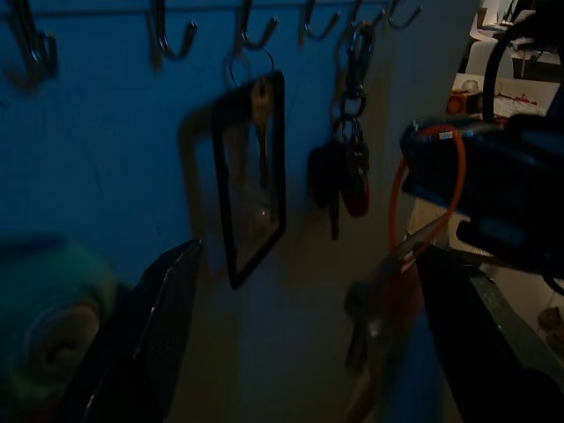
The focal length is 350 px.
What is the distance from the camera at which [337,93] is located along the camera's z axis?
0.748 feet

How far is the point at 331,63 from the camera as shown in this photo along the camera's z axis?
0.21 metres

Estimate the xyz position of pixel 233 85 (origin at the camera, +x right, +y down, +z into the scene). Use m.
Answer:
(-0.022, -0.059, 0.161)

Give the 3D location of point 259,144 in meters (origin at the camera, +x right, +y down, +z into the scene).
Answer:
(-0.011, -0.034, 0.172)

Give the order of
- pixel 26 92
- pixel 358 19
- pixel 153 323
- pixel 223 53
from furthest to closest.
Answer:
1. pixel 358 19
2. pixel 223 53
3. pixel 26 92
4. pixel 153 323

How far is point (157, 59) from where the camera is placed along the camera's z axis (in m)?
0.13

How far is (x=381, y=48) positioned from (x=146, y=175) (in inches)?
7.37

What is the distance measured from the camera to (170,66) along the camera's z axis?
0.434 feet

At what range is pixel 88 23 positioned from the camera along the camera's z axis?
103 mm

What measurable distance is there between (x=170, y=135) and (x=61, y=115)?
43 millimetres

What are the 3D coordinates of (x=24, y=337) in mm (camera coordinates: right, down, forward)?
(-66, 32, 88)

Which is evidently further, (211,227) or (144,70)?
(211,227)

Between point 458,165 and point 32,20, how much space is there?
127 mm

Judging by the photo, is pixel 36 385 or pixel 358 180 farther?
pixel 358 180

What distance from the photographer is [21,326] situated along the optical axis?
88 millimetres

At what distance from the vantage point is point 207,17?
134 millimetres

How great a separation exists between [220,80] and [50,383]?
126 millimetres

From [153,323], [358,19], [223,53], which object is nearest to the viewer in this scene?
[153,323]

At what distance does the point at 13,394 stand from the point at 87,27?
0.10m

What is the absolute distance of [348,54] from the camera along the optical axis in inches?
8.24

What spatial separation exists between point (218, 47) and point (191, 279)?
100 mm

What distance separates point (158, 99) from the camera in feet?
0.44

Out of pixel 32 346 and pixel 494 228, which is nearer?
pixel 32 346
